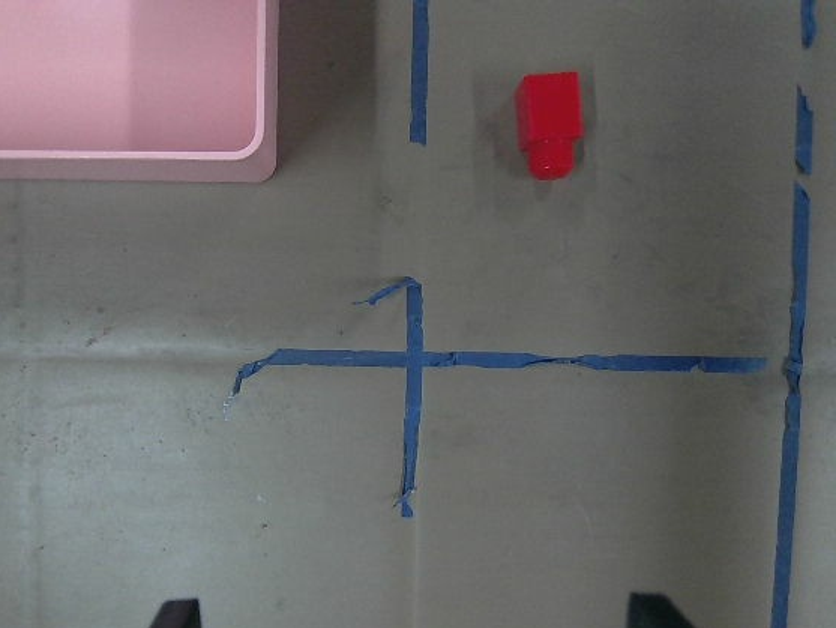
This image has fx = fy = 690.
How wide must the gripper open to fit around the red block in mm? Use a full sentence.
The red block measures 36 mm across.
How big is the red block along its longest side in mm? Use a full sentence.
The maximum extent of the red block is roughly 59 mm.
Camera-to-red block range in mm? Use a full sentence.
The camera sees the red block at a depth of 401 mm.
